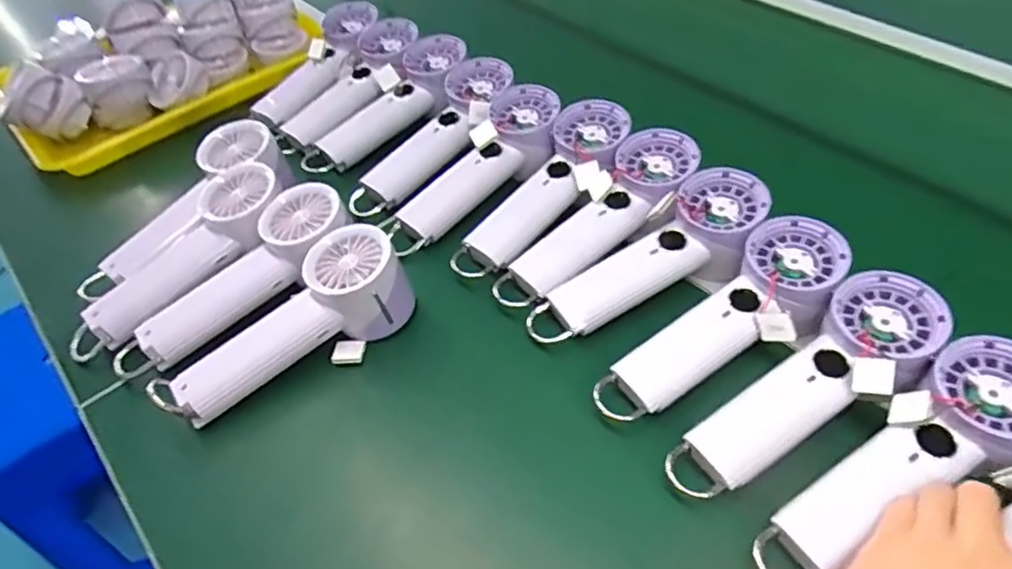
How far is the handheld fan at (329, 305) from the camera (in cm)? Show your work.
Edges: (145, 391), (401, 264)
Real size ≈ 19.9 cm
Apparent size = √((401 - 145)² + (391 - 264)²) = 286 px
Focal length ≈ 620 px
Depth = focal length × real size / apparent size = 620 × 19.9 / 286 = 43.1 cm
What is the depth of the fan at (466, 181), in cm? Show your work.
Edges: (552, 90), (401, 257)
Real size ≈ 19.3 cm
Apparent size = √((552 - 401)² + (257 - 90)²) = 225 px
Depth = focal length × real size / apparent size = 620 × 19.3 / 225 = 53.2 cm
